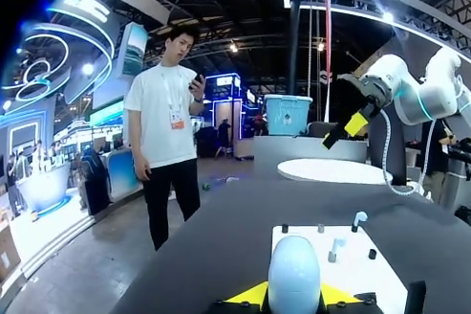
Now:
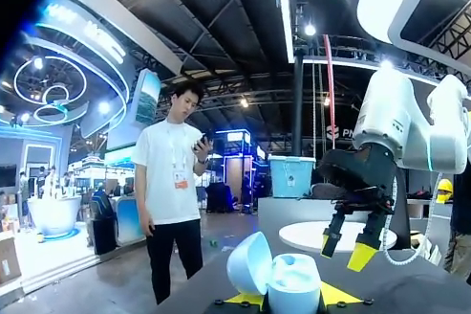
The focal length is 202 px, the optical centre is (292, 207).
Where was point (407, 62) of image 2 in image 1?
[410, 17]
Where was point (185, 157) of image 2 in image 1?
[181, 97]
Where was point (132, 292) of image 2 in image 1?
[130, 245]
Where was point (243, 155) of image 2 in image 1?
[232, 99]
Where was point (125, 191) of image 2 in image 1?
[115, 146]
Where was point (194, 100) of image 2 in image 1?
[189, 42]
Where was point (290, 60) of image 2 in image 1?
[286, 5]
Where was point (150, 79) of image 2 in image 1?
[136, 32]
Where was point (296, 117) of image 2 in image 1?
[291, 61]
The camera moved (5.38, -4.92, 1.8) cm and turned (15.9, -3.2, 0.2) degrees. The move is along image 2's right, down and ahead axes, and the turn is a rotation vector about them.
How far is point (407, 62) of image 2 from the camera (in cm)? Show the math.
In image 1: (410, 17)
Lens distortion: too large to triangulate
Estimated depth ≈ 250.4 cm
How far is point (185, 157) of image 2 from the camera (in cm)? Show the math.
In image 1: (181, 97)
Lens distortion: too large to triangulate
Estimated depth ≈ 104.2 cm
